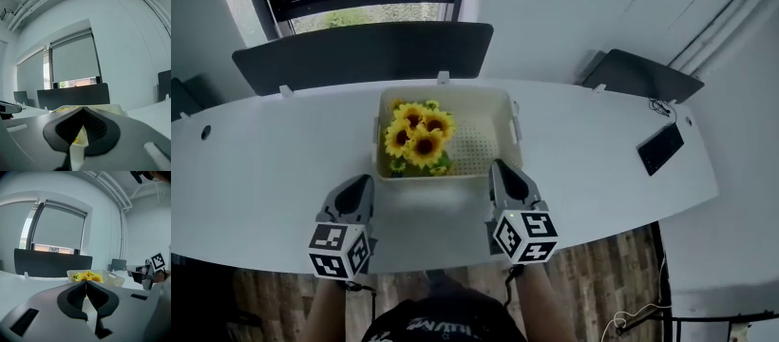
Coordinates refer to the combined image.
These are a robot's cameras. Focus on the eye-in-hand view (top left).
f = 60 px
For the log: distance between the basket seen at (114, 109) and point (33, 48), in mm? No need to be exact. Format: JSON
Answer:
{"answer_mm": 1435}
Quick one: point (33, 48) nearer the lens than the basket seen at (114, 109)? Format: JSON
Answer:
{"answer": false}
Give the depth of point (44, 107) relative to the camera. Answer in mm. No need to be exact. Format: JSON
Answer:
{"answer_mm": 658}
